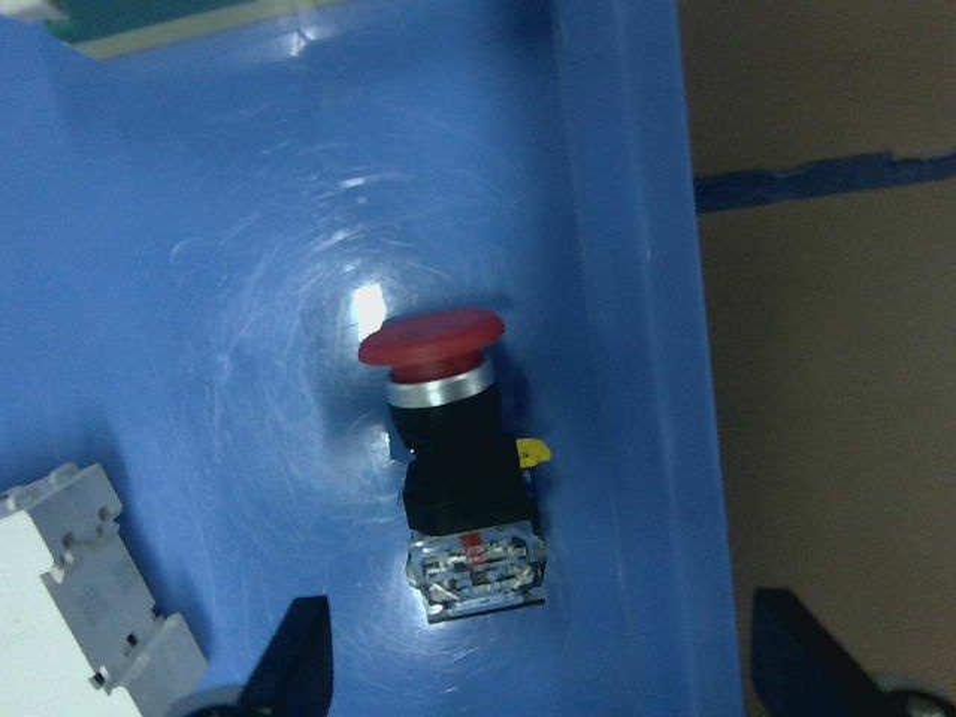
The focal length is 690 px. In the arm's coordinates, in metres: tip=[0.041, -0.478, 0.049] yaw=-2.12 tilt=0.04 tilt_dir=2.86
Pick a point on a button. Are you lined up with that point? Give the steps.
Button: at (456, 448)
Spot straight below the gripper: (528, 563)
Offset right in the image ≈ -0.018 m
Offset up in the image ≈ 0.032 m
Image right, in the arm's axes = (cos(yaw), sin(yaw)) = (cos(-2.12), sin(-2.12)) = (-0.522, -0.853)
Image up, in the arm's axes = (-sin(yaw), cos(yaw)) = (0.853, -0.522)
Move = offset right · image right + offset up · image up = -0.018 · (-0.522, -0.853) + 0.032 · (0.853, -0.522) = (0.037, -0.001) m
New position = tip + move = (0.041, -0.478) + (0.037, -0.001) = (0.078, -0.479) m
Length of the move = √(0.037² + (-0.001)²) = 0.037 m
Lined up (within 0.02 m)? 0.037 ≥ 0.02, so no
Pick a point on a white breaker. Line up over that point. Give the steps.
White breaker: at (91, 599)
Spot straight below the gripper: (528, 563)
Offset right in the image ≈ -0.119 m
Offset up in the image ≈ -0.010 m
Image right, in the arm's axes = (cos(yaw), sin(yaw)) = (cos(-2.12), sin(-2.12)) = (-0.522, -0.853)
Image up, in the arm's axes = (-sin(yaw), cos(yaw)) = (0.853, -0.522)
Move = offset right · image right + offset up · image up = -0.119 · (-0.522, -0.853) + (-0.010) · (0.853, -0.522) = (0.054, 0.107) m
New position = tip + move = (0.041, -0.478) + (0.054, 0.107) = (0.095, -0.371) m
Length of the move = √(0.054² + 0.107²) = 0.120 m
Lined up already (within 0.02 m)? 0.120 ≥ 0.02, so no
